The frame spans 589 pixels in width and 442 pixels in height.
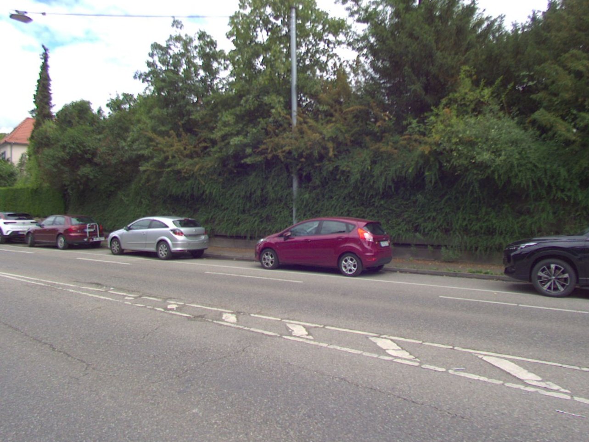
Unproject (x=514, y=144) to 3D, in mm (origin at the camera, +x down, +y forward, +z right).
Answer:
(-1848, 11526, 5476)

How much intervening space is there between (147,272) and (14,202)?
21.2 m

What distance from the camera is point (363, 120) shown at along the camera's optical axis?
15.9m

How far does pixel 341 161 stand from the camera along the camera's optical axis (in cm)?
1499

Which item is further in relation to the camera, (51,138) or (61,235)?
(51,138)

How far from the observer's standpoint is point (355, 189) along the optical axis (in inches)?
581

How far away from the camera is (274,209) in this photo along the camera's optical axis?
16.6m

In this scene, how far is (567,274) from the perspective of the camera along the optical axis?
8.69m

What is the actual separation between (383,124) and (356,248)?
442cm

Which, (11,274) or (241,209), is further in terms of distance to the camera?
(241,209)

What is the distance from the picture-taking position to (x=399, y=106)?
14185mm

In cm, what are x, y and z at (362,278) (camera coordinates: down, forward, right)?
(130, 1087, 160)

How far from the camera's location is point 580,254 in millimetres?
8624

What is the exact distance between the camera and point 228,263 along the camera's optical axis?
1417 cm

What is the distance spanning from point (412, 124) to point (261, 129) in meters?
5.03

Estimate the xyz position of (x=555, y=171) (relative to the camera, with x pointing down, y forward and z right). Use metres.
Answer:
(-1.21, 11.59, 6.50)

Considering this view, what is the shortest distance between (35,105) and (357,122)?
25.4 meters

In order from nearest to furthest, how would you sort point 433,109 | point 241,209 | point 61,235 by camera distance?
point 433,109, point 241,209, point 61,235

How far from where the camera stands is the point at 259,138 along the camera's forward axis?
15.8 m

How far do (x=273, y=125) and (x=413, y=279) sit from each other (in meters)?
7.78

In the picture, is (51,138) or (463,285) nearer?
(463,285)

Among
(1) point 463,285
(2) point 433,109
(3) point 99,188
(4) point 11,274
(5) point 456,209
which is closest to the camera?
(1) point 463,285

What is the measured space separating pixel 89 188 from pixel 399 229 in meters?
16.9
